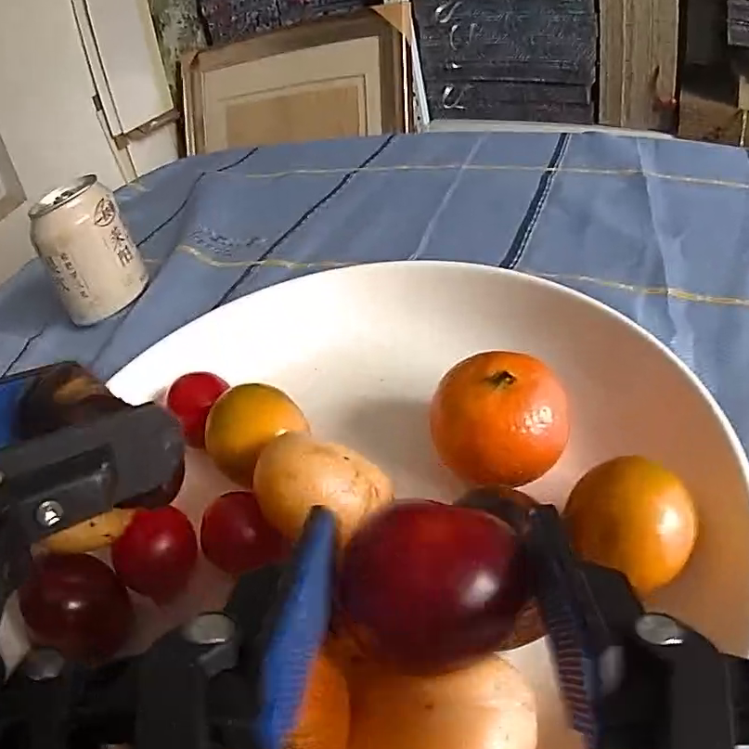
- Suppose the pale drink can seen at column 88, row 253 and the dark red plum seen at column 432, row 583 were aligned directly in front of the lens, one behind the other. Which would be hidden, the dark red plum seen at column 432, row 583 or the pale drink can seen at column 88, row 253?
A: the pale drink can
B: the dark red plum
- A
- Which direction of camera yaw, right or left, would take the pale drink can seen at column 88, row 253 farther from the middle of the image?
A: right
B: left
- A
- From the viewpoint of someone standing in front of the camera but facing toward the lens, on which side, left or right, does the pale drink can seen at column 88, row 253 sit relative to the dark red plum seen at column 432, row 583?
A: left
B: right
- B
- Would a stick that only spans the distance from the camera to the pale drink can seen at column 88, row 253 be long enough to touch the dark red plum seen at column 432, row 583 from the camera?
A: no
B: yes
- B
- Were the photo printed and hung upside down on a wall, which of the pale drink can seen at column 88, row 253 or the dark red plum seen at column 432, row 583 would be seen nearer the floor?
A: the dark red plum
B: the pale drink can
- B
